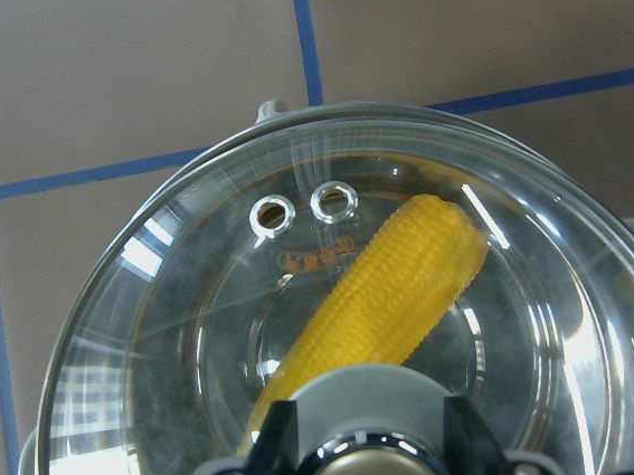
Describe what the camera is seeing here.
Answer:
A wrist or gripper camera looks down at a clear lid over a round container with a yellow corn cob visible through it, on a grey-brown surface with blue lines.
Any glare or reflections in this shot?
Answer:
Yes, bright reflections on the glass
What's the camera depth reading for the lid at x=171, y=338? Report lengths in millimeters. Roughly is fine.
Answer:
~244 mm.
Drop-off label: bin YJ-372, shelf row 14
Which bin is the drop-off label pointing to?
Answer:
YJ-372
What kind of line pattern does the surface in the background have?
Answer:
Blue grid lines
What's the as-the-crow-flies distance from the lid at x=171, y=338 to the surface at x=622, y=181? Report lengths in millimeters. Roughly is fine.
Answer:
~280 mm.
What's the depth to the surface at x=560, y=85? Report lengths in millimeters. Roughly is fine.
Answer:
~322 mm.
